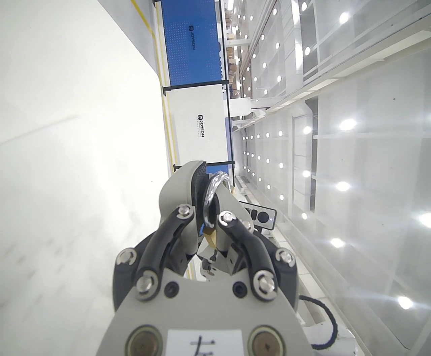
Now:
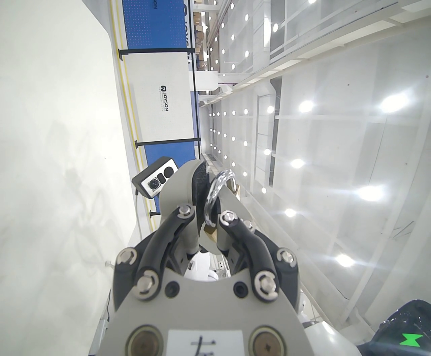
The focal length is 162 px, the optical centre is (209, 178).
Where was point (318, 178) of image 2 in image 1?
[370, 202]
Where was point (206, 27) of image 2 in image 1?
[239, 59]
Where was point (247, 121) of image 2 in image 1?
[283, 142]
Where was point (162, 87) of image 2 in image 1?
[199, 116]
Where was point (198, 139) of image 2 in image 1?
[232, 162]
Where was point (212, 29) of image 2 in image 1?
[244, 61]
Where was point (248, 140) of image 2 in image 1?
[284, 162]
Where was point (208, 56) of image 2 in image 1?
[241, 84]
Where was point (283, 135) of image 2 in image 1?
[324, 155]
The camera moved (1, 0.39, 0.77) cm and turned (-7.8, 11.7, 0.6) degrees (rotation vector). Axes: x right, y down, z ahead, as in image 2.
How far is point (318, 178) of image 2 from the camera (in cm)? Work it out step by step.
Match in image 1: (370, 202)
Lens distortion: too large to triangulate
Depth by eye ≈ 392.7 cm
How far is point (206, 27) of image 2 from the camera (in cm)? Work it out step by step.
Match in image 1: (239, 59)
Lens distortion: too large to triangulate
Depth by eye ≈ 611.1 cm
